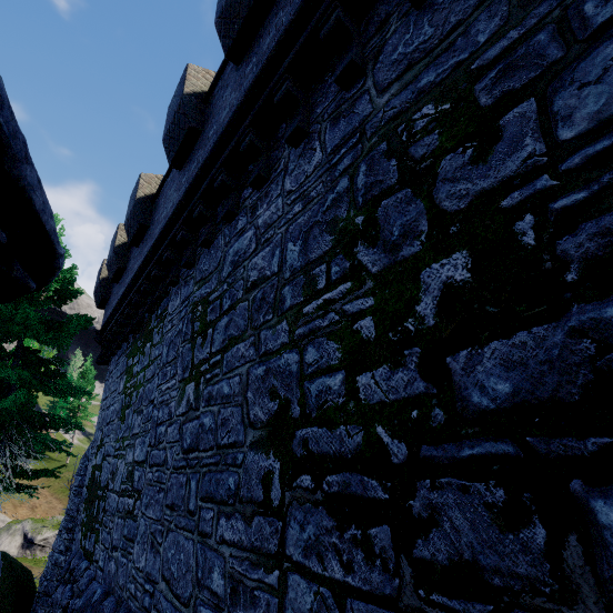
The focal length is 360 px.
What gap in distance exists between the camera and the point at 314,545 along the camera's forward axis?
287cm

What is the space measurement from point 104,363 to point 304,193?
13386 mm

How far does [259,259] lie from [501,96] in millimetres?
3366

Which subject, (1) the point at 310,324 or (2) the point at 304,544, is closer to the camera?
(2) the point at 304,544

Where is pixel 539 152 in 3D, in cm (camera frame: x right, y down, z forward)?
(142, -94, 222)

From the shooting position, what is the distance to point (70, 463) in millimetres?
52454

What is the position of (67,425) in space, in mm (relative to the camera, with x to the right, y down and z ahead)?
(-9933, 4977, 14543)

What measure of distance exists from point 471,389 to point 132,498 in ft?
25.8

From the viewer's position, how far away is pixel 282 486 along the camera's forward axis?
3411 mm

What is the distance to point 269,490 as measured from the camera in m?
3.57

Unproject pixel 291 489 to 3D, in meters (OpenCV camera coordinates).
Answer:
(-0.14, 1.74, 3.30)

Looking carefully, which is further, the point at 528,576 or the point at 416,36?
the point at 416,36

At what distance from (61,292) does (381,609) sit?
16945 millimetres

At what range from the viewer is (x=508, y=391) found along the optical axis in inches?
78.6

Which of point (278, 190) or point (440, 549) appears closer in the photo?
point (440, 549)

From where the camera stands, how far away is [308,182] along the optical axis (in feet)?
14.7

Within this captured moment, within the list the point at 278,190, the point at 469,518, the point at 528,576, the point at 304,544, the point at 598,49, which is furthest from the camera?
the point at 278,190

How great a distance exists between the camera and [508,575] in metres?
1.76

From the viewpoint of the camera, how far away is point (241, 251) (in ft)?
18.8

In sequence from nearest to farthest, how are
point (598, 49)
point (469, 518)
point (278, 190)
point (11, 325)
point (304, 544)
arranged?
1. point (469, 518)
2. point (598, 49)
3. point (304, 544)
4. point (278, 190)
5. point (11, 325)

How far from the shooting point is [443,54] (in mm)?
3120

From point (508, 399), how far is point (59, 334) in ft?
52.8

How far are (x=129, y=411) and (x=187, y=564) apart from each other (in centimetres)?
580
